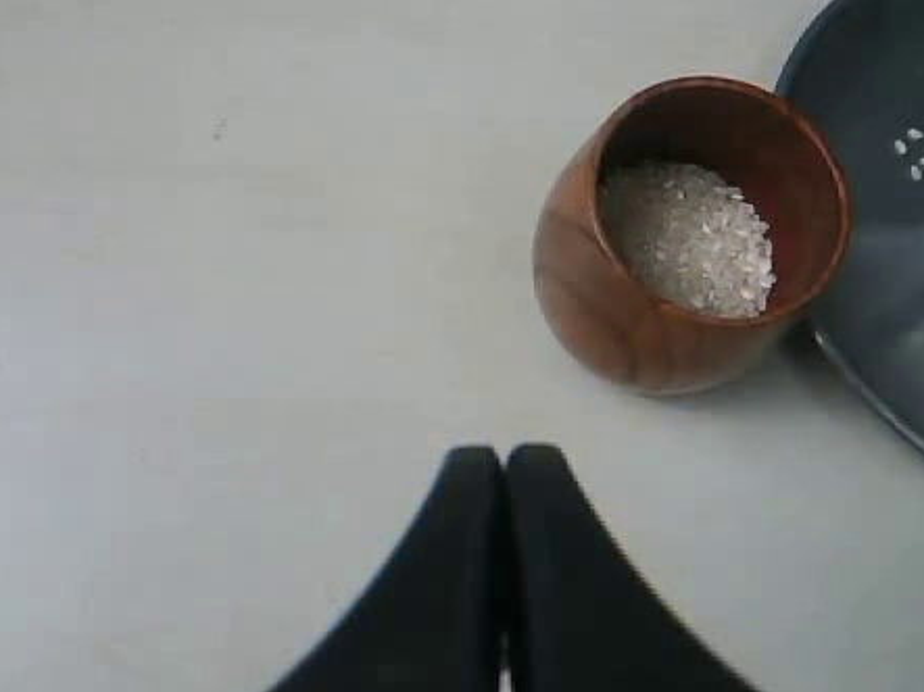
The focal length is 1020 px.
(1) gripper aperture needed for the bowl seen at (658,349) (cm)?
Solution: About 8.7 centimetres across.
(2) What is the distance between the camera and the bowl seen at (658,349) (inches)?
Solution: 10.0 inches or so.
